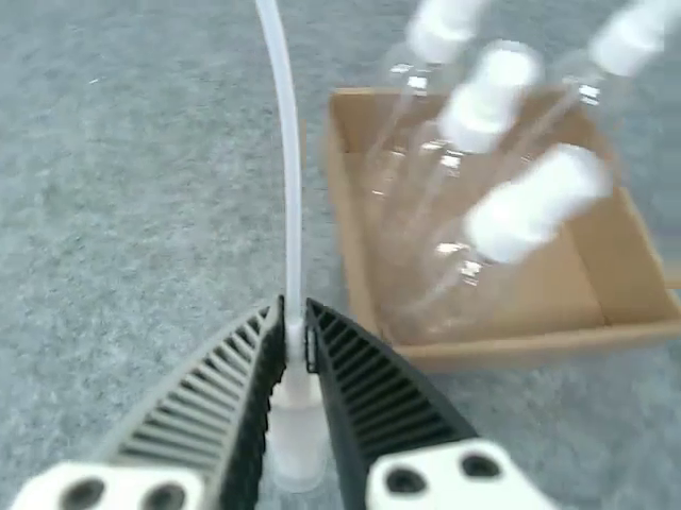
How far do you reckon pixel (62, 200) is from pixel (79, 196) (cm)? roughly 0.9 centimetres
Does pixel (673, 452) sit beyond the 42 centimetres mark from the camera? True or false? false
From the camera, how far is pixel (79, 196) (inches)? 10.7 inches, roughly.
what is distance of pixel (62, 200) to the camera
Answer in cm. Approximately 27.0 centimetres.
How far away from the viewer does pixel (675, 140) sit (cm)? Roughly 31.6 centimetres from the viewpoint.
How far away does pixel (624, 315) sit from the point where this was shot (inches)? It's roughly 10.1 inches from the lens.
